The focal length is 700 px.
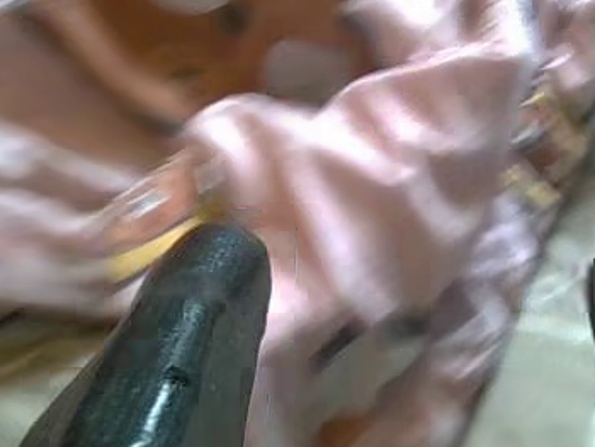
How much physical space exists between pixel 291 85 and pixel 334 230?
0.14 metres

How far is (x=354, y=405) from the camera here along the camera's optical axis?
0.25 m

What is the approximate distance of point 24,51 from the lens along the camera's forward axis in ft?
1.20

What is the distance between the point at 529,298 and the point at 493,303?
31 mm

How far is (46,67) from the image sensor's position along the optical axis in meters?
0.36

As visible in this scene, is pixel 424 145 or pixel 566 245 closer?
pixel 424 145

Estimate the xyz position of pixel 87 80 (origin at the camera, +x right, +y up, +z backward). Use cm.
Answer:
(-10.4, 7.2, -35.8)

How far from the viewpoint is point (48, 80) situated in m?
0.36

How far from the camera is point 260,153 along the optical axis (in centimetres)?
26.5

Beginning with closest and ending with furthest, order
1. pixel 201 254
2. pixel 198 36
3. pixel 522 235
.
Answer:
pixel 201 254, pixel 522 235, pixel 198 36

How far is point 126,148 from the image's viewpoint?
0.35 meters

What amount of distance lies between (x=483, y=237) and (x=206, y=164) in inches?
4.89

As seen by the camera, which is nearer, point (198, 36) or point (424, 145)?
point (424, 145)

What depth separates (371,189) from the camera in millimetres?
242

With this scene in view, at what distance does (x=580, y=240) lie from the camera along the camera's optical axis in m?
0.33

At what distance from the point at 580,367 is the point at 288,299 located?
0.15 m

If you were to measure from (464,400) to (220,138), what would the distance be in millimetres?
148

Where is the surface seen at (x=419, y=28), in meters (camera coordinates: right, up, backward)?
(0.058, 0.092, -0.316)

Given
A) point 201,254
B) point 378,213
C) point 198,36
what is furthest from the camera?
point 198,36

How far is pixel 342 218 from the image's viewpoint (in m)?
0.24

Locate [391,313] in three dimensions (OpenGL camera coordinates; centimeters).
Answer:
(3.4, -3.2, -23.8)

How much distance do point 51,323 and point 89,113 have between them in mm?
105

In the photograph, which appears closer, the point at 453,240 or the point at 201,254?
the point at 201,254
